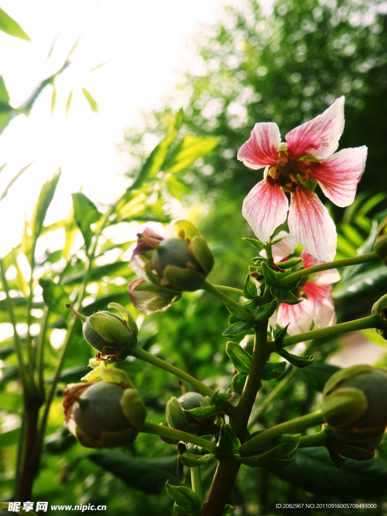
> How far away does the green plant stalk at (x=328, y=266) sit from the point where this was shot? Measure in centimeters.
Roughly 9.3 cm from the viewpoint.
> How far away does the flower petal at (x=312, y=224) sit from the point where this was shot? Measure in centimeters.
Roughly 10.8 cm from the viewpoint.
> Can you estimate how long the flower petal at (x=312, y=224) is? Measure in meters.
Probably 0.018 m.
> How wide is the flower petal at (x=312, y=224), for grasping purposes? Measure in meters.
0.010 m, roughly.
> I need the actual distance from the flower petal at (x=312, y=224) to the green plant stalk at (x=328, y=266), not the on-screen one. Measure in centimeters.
I'd say 1.8 cm.
